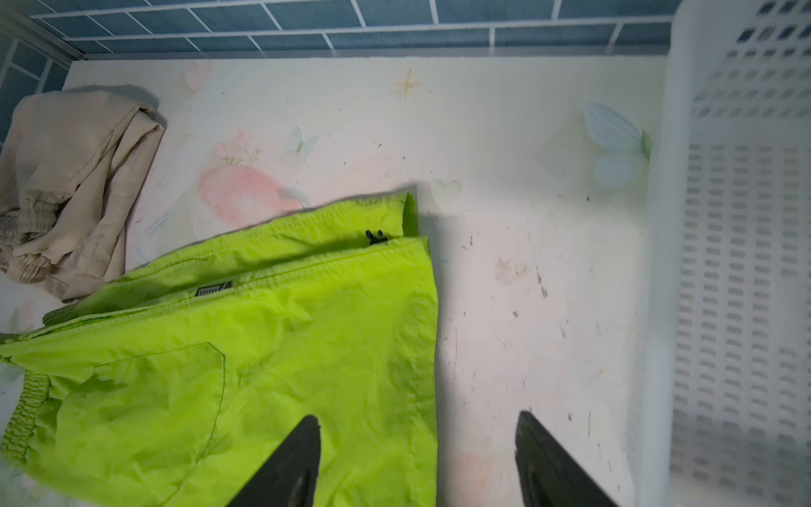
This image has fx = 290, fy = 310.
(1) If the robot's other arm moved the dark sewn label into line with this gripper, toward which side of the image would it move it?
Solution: right
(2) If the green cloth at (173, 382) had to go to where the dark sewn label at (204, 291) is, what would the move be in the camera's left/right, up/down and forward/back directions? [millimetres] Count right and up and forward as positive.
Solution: 38, 97, -4
